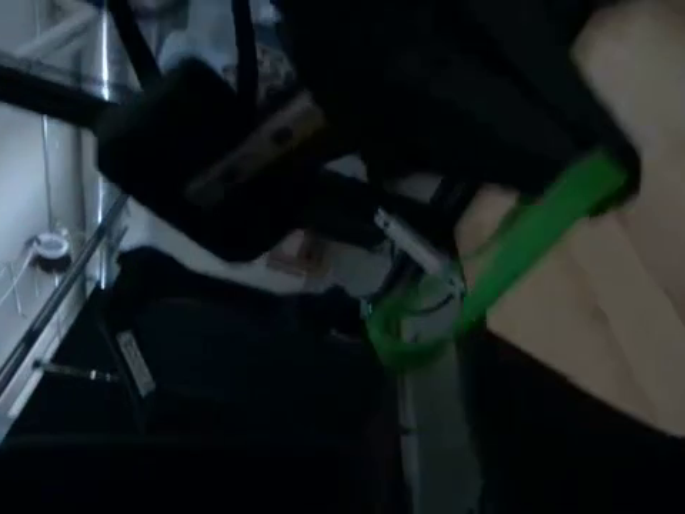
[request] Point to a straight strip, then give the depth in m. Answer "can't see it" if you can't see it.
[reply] 541,220, 0.080 m
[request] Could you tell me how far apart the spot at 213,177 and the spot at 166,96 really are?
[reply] ~0.026 m
